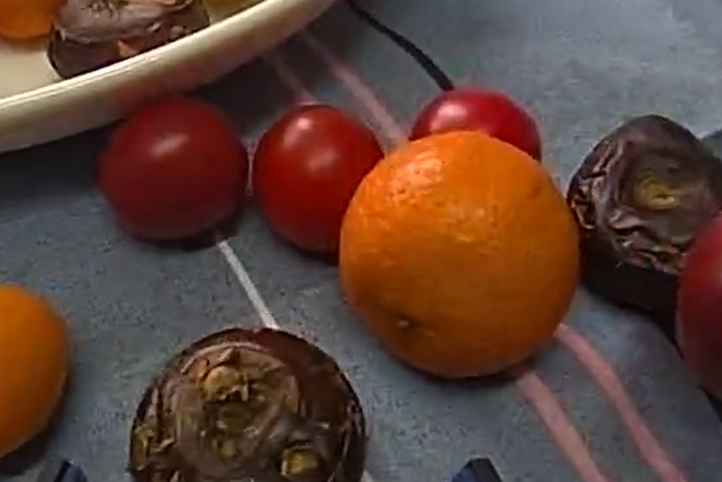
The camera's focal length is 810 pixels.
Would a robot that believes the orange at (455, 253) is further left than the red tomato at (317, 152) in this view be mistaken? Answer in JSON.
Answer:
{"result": "yes"}
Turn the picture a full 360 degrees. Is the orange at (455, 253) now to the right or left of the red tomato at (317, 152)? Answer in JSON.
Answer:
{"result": "right"}
